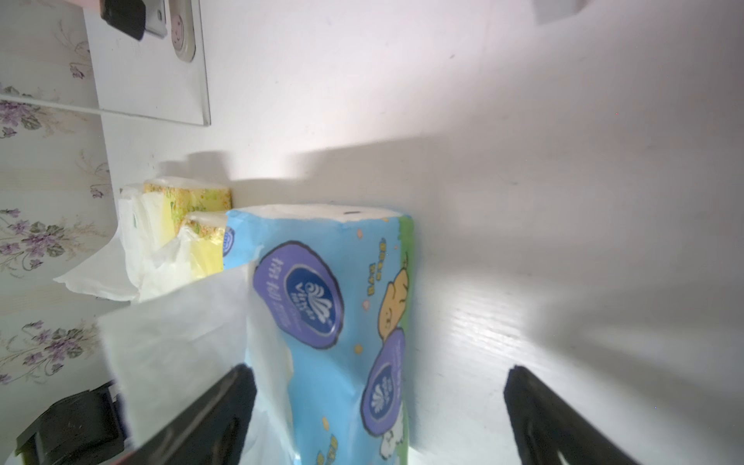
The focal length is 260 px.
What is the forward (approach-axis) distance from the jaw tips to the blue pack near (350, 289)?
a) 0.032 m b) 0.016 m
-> b) 0.016 m
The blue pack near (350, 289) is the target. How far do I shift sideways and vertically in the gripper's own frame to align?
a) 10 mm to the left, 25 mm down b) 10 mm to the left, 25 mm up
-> b) 10 mm to the left, 25 mm up
